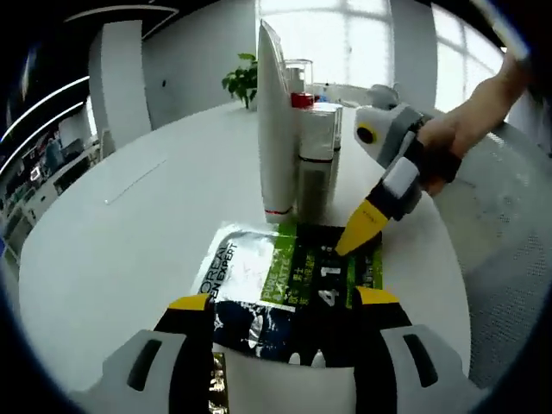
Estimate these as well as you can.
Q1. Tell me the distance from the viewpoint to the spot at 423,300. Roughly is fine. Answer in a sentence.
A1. The camera is 11cm from the spot at 423,300.

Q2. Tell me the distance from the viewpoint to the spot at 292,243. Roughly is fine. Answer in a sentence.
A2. The camera is 17cm from the spot at 292,243.

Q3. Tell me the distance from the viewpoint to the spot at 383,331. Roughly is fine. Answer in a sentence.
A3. The camera is 6cm from the spot at 383,331.

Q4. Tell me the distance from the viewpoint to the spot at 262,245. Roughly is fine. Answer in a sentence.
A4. The camera is 17cm from the spot at 262,245.

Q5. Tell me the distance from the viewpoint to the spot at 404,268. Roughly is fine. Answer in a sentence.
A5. The camera is 14cm from the spot at 404,268.

